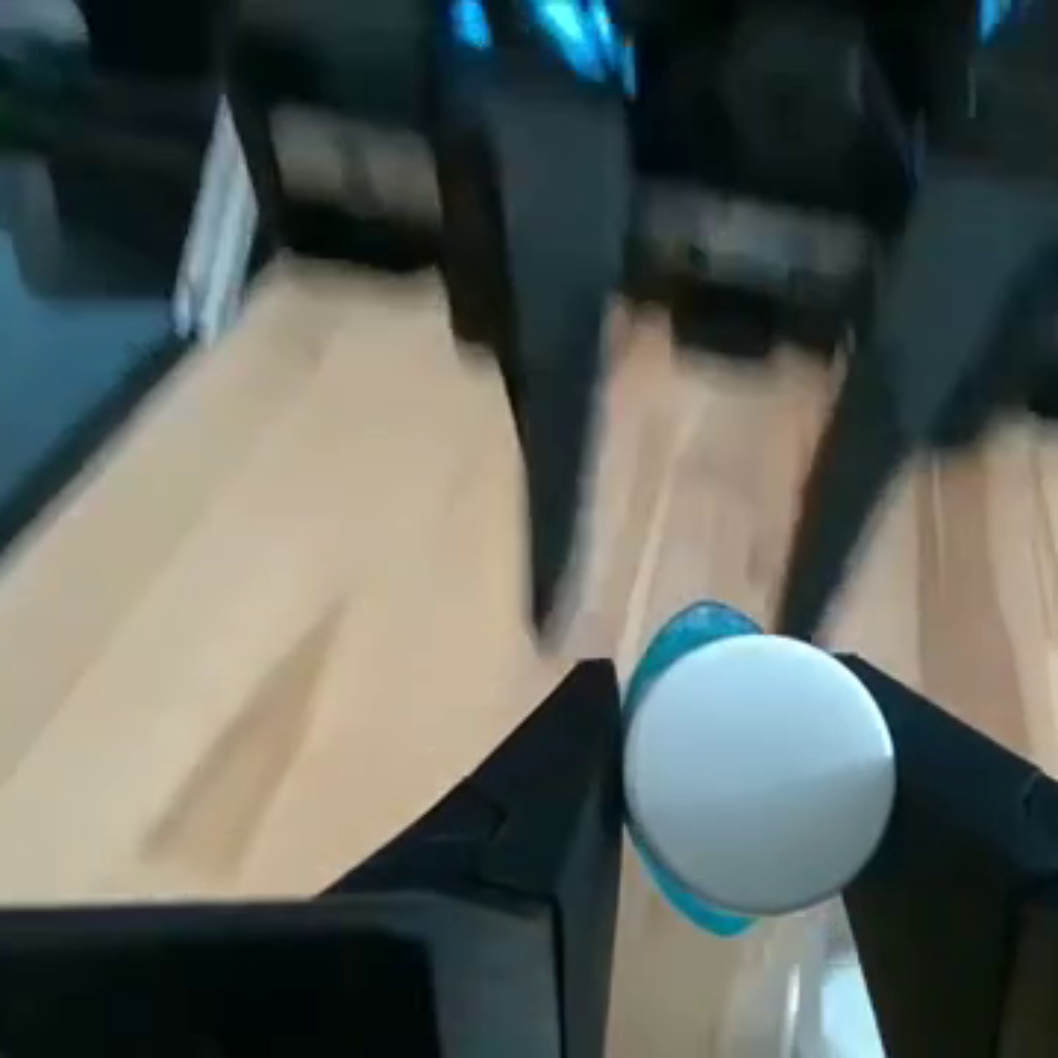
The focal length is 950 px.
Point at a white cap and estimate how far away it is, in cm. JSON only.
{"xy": [756, 771], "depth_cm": 7.5}
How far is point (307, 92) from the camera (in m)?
0.154
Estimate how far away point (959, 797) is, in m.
0.070
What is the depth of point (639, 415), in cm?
46.4
